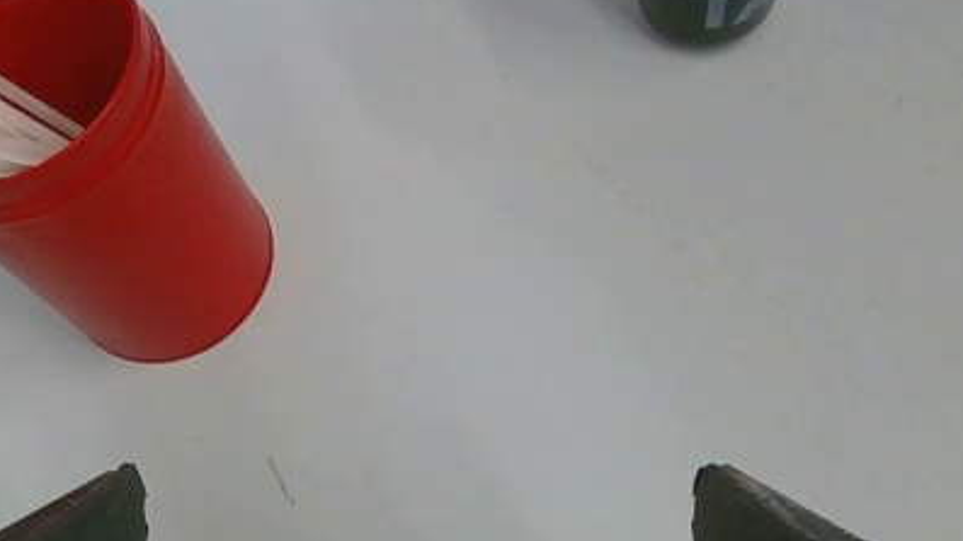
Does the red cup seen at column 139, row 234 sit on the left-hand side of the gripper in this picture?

Yes.

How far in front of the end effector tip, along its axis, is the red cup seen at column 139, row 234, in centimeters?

19.1cm.

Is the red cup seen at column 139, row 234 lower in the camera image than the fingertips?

No.

